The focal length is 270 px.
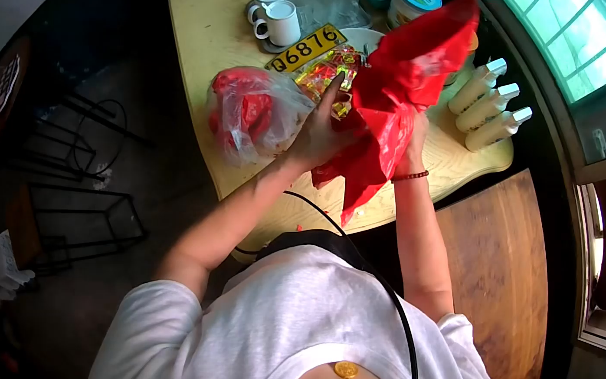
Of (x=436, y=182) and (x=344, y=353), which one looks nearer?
(x=344, y=353)

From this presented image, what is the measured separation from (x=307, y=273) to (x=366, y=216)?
0.369 metres

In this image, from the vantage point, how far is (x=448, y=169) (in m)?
0.622

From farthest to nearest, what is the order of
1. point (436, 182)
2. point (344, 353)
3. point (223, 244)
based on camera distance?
1. point (436, 182)
2. point (223, 244)
3. point (344, 353)

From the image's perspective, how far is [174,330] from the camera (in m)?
0.193

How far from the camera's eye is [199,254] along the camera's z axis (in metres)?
0.319

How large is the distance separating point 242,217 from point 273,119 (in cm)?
30.7

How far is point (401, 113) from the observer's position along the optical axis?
11.74 inches

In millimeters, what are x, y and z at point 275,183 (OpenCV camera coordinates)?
(-35, -8, 338)

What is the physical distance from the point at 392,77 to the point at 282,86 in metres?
0.266

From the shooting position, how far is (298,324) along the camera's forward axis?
8.56 inches

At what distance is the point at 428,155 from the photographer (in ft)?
2.058

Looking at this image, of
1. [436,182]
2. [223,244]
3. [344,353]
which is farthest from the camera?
[436,182]

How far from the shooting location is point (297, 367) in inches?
6.90

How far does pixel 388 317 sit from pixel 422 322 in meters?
0.040

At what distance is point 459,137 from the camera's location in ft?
2.073

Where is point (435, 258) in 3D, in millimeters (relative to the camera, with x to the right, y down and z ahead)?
(193, 97, 342)

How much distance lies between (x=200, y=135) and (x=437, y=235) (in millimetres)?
601

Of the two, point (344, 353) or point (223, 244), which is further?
point (223, 244)

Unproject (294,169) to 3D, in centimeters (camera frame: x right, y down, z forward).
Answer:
(-1.1, -2.5, 33.4)

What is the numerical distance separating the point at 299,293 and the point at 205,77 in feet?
2.180

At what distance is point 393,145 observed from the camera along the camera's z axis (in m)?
0.273
